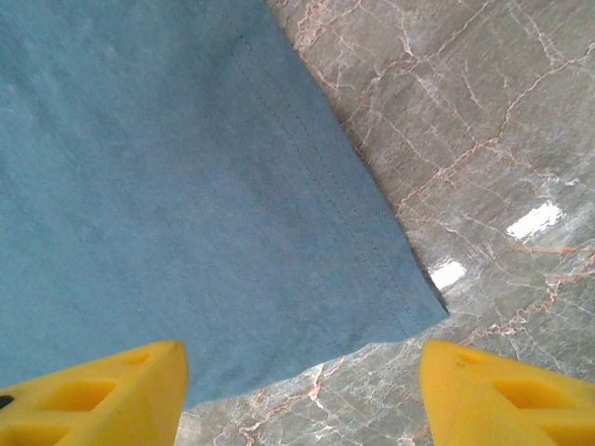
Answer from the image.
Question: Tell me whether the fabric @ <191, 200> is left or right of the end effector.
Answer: left

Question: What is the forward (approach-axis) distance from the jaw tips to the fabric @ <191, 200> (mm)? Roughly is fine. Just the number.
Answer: 71

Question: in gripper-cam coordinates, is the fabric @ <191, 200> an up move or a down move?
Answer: up

